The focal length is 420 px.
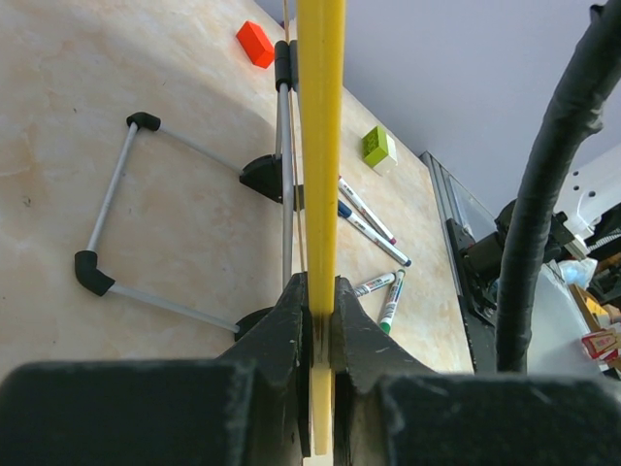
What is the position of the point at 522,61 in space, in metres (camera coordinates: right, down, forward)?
(0.380, -0.307, 0.736)

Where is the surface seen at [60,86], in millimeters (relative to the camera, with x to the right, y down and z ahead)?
(-169, -99, 284)

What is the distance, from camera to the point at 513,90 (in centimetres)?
77.1

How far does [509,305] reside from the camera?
9.8 centimetres

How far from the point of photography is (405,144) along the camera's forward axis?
2.808 feet

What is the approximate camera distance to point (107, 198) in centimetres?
25.9

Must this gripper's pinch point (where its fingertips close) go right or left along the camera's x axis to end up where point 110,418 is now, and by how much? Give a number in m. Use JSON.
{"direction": "left", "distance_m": 0.019}

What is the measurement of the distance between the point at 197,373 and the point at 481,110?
0.87 m

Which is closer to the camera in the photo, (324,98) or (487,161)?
(324,98)

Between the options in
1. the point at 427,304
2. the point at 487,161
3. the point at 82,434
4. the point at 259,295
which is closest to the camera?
the point at 82,434

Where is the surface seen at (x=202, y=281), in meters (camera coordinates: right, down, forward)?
(-0.071, 0.032, 0.277)

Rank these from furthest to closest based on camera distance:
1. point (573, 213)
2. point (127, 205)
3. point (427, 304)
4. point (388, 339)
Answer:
point (573, 213) > point (427, 304) > point (127, 205) > point (388, 339)

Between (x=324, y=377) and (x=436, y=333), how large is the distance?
379 mm

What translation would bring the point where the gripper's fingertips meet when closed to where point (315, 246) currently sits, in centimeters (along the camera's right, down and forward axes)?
(-0.2, -1.6, -5.3)

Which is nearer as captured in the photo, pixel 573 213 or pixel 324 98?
pixel 324 98

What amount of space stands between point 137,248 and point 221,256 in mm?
62

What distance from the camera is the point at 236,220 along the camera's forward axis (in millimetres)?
335

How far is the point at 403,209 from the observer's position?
597mm

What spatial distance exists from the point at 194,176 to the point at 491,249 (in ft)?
1.46

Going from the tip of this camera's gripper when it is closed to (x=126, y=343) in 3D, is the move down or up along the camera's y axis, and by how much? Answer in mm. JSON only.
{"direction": "down", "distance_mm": 38}

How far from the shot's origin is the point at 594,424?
0.104 ft

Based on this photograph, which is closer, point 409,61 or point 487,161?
point 409,61

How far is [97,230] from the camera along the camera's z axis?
24.3 cm

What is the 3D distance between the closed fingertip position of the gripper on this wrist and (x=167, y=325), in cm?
13.1

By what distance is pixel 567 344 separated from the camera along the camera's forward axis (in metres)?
0.78

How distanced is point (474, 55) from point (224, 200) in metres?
0.61

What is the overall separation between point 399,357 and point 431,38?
75.9 centimetres
